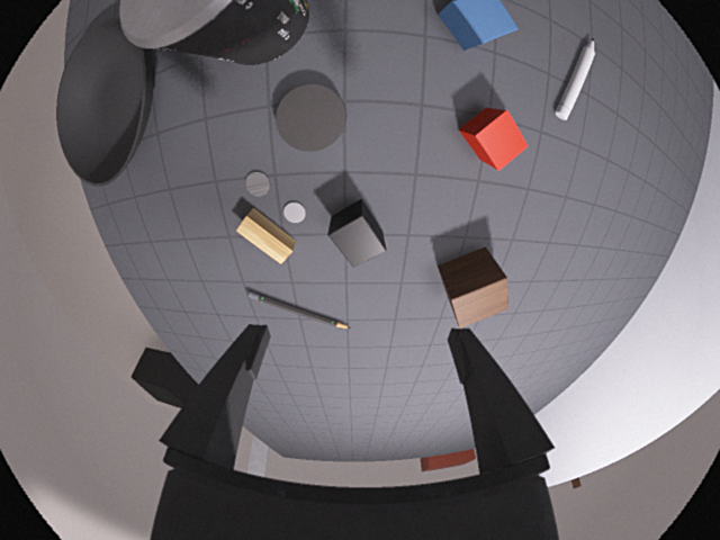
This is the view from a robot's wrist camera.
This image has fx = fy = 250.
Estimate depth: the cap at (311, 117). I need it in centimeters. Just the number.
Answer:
14.9
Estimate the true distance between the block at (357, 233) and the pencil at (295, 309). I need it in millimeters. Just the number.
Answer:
136
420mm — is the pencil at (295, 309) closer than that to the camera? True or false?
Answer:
True.
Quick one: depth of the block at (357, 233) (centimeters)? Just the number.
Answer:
18.6
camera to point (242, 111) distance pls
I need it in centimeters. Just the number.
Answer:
15.4
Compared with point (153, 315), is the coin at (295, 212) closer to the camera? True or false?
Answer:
True.
